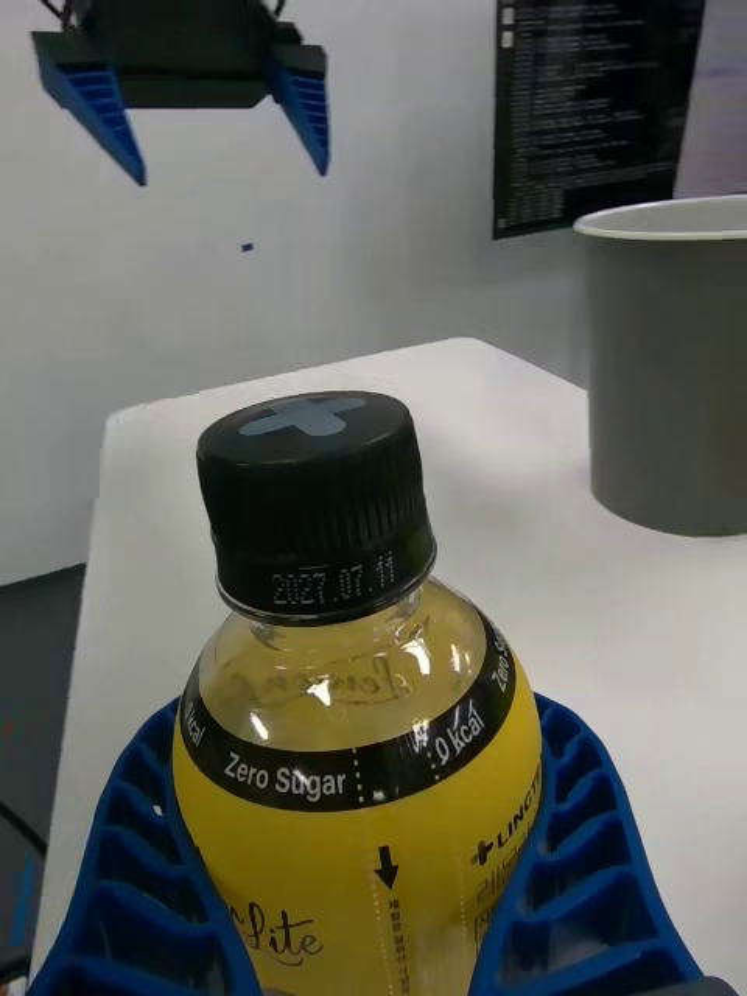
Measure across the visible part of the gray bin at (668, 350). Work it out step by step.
Real size: about 28.2 cm
Edge pixels: (661, 203), (661, 529)
Apparent size = 529 - 203 = 326 px
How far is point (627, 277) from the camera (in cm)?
41.2
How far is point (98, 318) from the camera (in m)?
1.558
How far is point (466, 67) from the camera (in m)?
1.623
